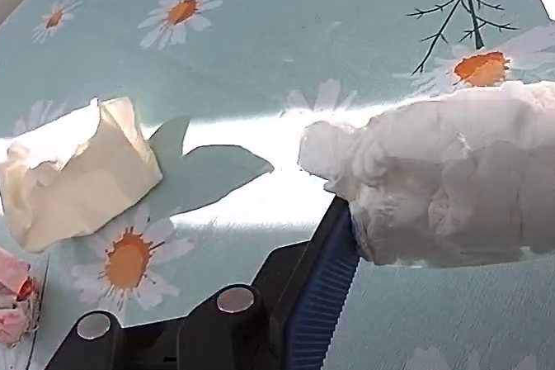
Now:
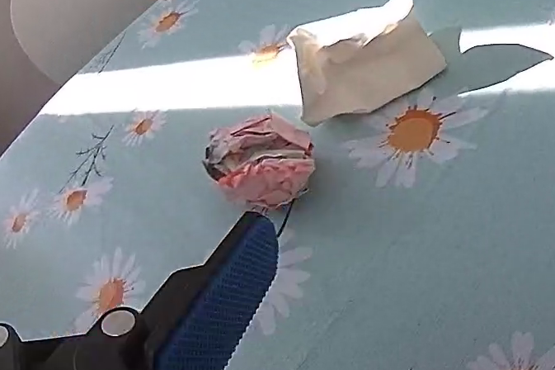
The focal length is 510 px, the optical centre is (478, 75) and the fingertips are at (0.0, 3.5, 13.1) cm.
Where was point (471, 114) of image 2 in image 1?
[178, 247]
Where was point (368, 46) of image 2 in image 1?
[67, 168]
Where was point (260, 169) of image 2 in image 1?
out of view
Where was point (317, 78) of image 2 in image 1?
[21, 210]
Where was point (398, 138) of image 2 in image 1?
[114, 269]
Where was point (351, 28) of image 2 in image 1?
[55, 144]
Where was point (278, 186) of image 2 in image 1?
out of view
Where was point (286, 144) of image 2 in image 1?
[1, 288]
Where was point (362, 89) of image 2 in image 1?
[78, 210]
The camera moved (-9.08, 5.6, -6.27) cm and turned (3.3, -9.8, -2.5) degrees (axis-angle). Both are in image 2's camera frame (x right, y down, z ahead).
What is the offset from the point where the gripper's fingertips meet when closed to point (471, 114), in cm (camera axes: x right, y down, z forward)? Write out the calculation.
In image 1: (178, 247)
Lens distortion: too large to triangulate
Estimated depth ≈ 24.9 cm
Right of the camera = (x − centre x) × depth ÷ focal length = (471 − 478) × 24.9 ÷ 510 = -0.3 cm
Down from the camera = (y − centre y) × depth ÷ focal length = (114 − 75) × 24.9 ÷ 510 = 1.9 cm
Offset = (right, down, depth) − fingertips = (-0.3, 1.9, 24.9) − (0.0, 3.5, 13.1) = (-0.3, -1.6, 11.8) cm
Between the fingers? no
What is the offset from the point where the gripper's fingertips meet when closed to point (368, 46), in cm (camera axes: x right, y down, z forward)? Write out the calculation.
In image 1: (67, 168)
Lens distortion: too large to triangulate
Estimated depth ≈ 24.6 cm
Right of the camera = (x − centre x) × depth ÷ focal length = (368 − 478) × 24.6 ÷ 510 = -5.3 cm
Down from the camera = (y − centre y) × depth ÷ focal length = (46 − 75) × 24.6 ÷ 510 = -1.4 cm
Offset = (right, down, depth) − fingertips = (-5.3, -1.4, 24.6) − (0.0, 3.5, 13.1) = (-5.3, -4.9, 11.5) cm
Between the fingers? no
